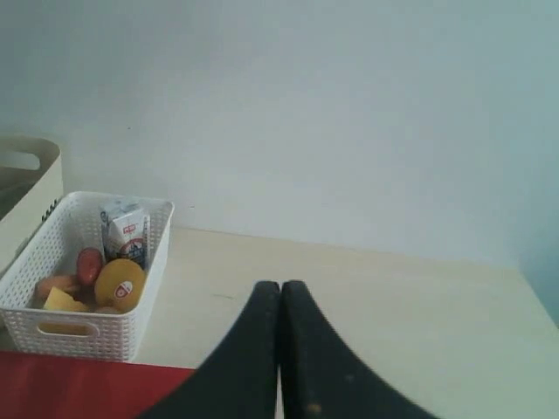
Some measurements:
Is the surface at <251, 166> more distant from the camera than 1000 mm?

no

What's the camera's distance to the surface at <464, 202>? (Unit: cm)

Close to 64.6 cm.

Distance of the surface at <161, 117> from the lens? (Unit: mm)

It's about 606 mm away.

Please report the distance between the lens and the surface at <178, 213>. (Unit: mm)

Close to 696 mm.

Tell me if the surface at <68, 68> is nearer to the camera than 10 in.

no

